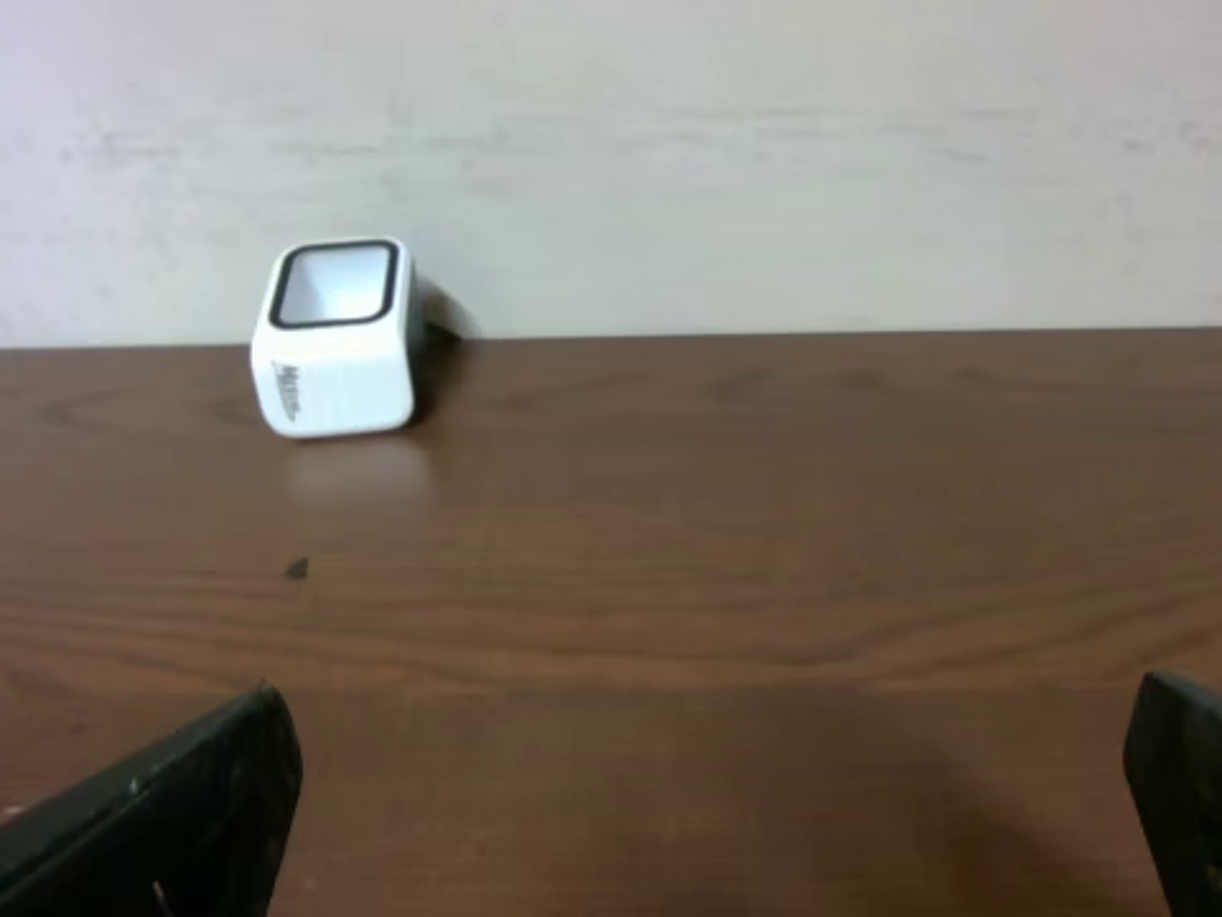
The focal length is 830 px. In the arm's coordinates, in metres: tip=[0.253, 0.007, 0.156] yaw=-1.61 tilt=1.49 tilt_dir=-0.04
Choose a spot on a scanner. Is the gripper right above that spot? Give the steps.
Scanner: pixel (347, 337)
Going straight down, the gripper lands: below the picture
Error right in the picture ≈ -0.209 m
Error up in the picture ≈ 0.380 m
Picture right, in the arm's axes = (cos(yaw), sin(yaw)) = (cos(-1.61), sin(-1.61)) = (-0.039, -0.999)
Picture up, in the arm's axes = (-sin(yaw), cos(yaw)) = (0.999, -0.039)
Move = error right × picture right + error up × picture up = -0.209 × (-0.039, -0.999) + 0.380 × (0.999, -0.039) = (0.388, 0.194) m
Goal = tip + move = (0.253, 0.007) + (0.388, 0.194) = (0.641, 0.201) m
Distance to move = √(0.388² + 0.194²) = 0.434 m
Lined up (within 0.02 m)? 0.434 ≥ 0.02, so no
